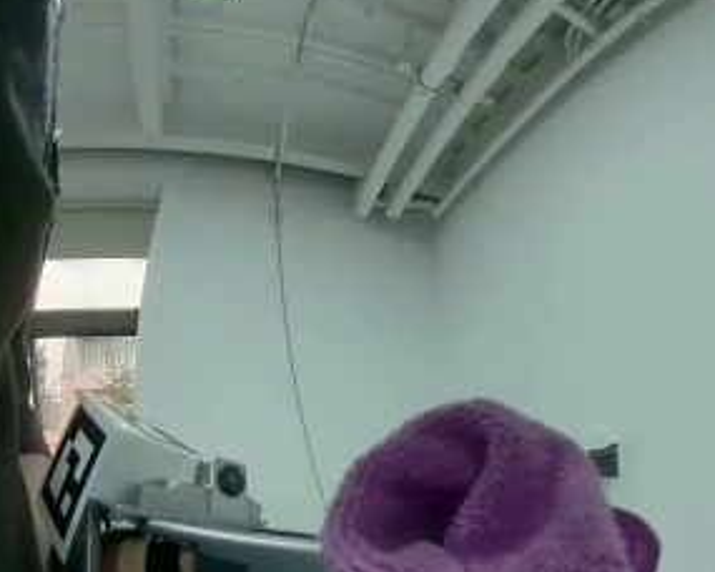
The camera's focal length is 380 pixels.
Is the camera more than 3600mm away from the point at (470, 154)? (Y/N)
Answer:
N.
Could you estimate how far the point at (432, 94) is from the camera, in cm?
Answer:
157.1cm.
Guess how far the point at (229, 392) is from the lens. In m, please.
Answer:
1.801m.
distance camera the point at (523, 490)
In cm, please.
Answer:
5.5cm.
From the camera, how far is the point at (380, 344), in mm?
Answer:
2029mm.
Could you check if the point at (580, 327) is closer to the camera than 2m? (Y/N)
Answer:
Y.
